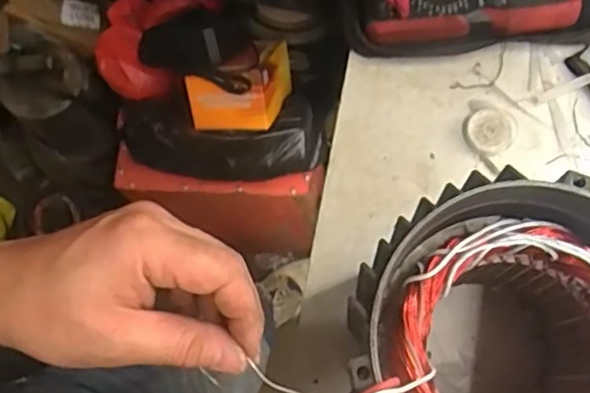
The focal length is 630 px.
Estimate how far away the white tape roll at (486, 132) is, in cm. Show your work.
Edges: (462, 132), (515, 132)
Actual size ~ 4.6 cm
Apparent size = 515 - 462 = 53 px
Depth = focal length * actual size / apparent size = 630 * 4.6 / 53 = 54.7 cm
